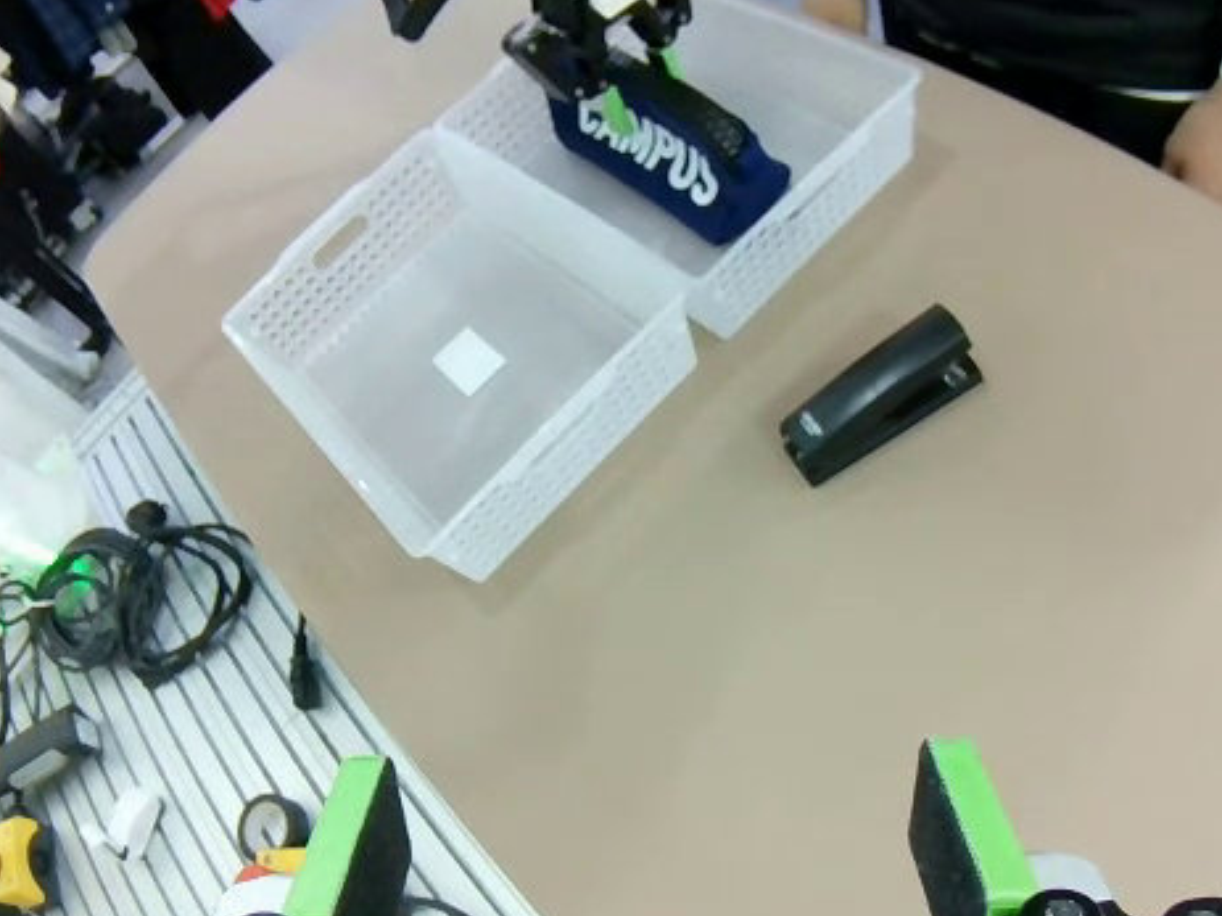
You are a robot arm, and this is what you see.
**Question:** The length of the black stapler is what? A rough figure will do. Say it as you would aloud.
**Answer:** twelve centimetres

